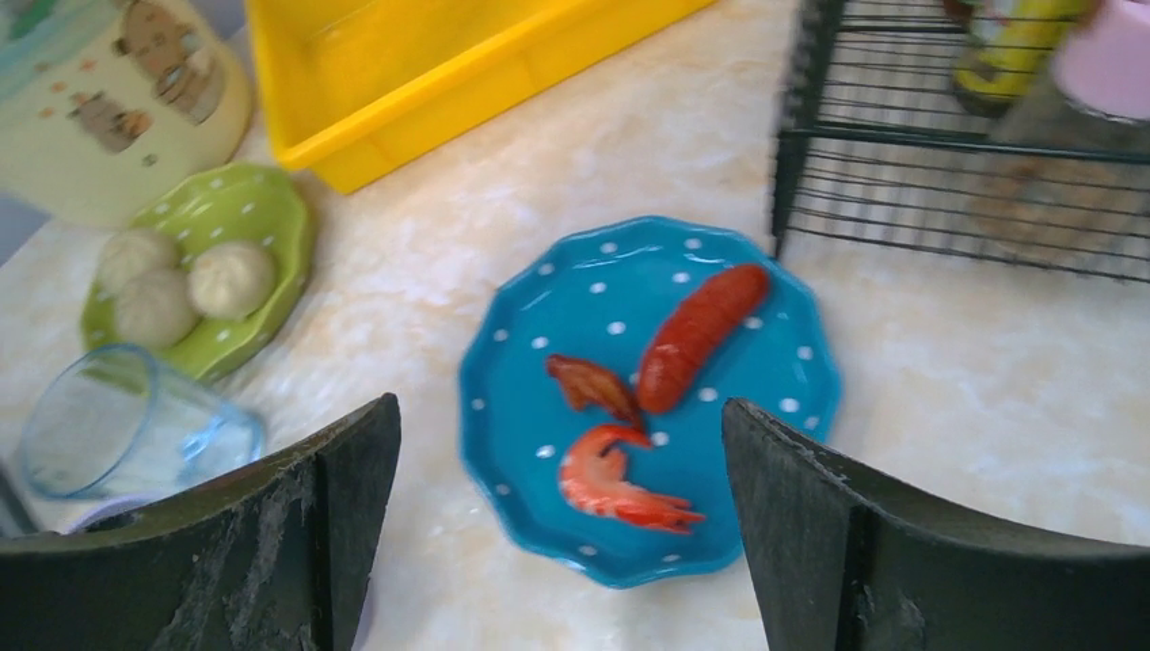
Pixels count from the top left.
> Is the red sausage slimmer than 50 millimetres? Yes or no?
yes
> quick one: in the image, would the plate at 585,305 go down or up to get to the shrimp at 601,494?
down
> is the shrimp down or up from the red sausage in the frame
down
